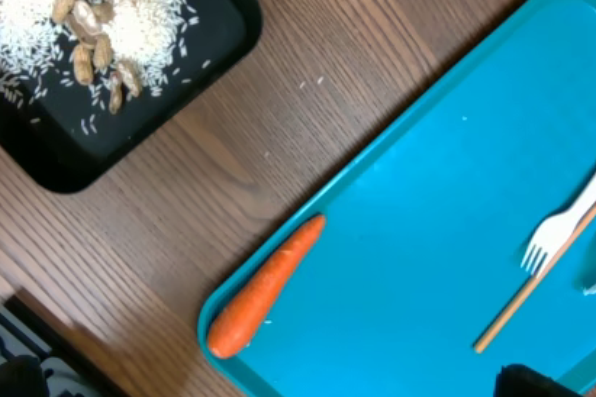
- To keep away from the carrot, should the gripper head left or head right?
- Right.
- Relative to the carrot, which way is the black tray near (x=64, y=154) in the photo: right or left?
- Left.
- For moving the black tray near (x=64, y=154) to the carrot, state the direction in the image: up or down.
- Down.
